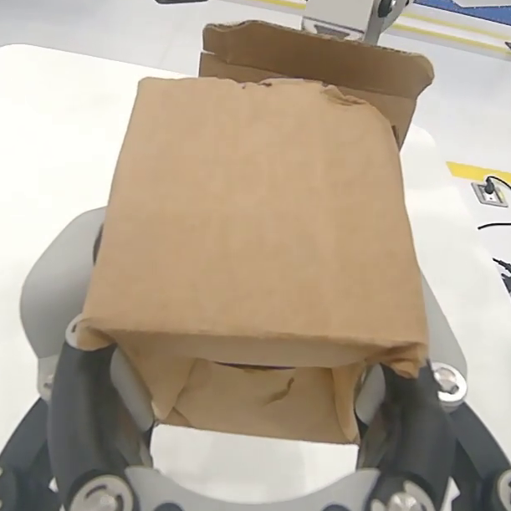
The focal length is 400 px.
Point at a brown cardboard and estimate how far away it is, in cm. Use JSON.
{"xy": [258, 242], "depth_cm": 8.8}
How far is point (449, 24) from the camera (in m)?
2.867
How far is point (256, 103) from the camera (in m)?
0.114
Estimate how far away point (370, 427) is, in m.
0.086
